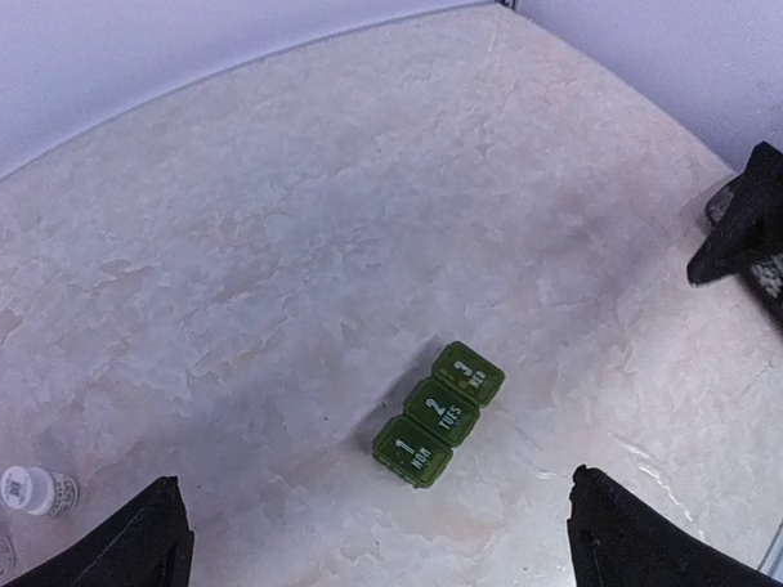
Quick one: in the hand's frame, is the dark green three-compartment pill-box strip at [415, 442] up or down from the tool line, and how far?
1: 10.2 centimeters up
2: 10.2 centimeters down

2: 10.2 centimeters down

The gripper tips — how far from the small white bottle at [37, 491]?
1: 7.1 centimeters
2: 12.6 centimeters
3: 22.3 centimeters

3: 22.3 centimeters

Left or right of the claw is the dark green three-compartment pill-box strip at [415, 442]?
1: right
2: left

1: right

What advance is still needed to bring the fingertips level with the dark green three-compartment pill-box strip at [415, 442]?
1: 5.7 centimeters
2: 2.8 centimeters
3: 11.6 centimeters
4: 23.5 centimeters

3: 11.6 centimeters

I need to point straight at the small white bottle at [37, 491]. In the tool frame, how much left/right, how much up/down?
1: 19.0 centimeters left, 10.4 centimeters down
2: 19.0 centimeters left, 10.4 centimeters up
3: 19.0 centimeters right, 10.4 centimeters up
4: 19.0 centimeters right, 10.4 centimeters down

1: 19.0 centimeters left, 10.4 centimeters down

